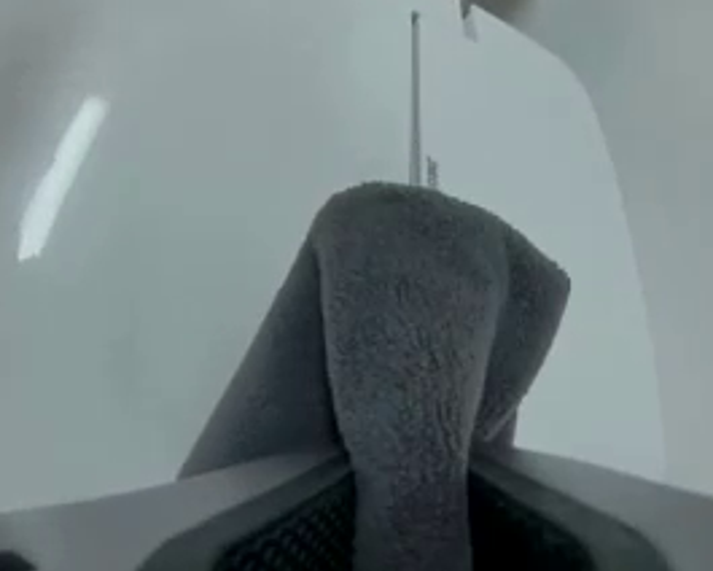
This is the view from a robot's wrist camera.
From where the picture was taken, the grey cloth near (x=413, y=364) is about 9.5 centimeters away.
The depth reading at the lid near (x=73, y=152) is 12.1 centimeters.
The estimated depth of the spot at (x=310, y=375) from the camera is 10.6 centimeters.
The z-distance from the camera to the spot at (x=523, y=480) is 8.0 centimeters.
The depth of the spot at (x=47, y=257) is 11.2 centimeters.
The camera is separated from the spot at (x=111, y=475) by 10.5 centimeters.
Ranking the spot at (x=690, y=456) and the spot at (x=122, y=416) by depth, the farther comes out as the spot at (x=690, y=456).
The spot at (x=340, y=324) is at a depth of 10.1 centimeters.
